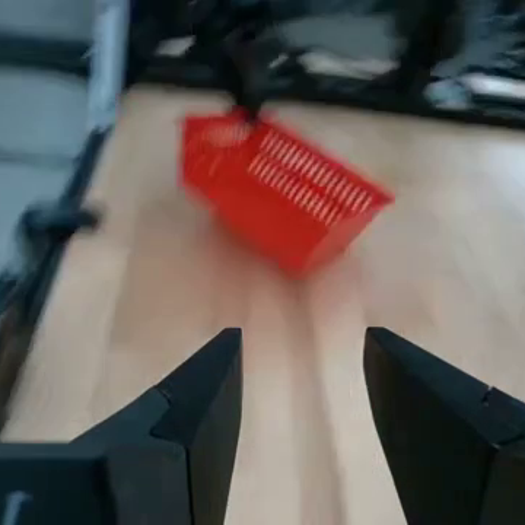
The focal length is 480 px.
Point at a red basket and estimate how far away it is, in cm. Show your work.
Location: (302, 225)
Opposite edges: (183, 132), (350, 240)
Apparent size = √((350 − 183)² + (240 − 132)²) = 199 px
Actual size ≈ 15.2 cm
Depth = focal length × actual size / apparent size = 480 × 15.2 / 199 = 36.7 cm
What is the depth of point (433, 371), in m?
0.081
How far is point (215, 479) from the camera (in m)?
0.073
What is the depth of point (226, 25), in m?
0.372
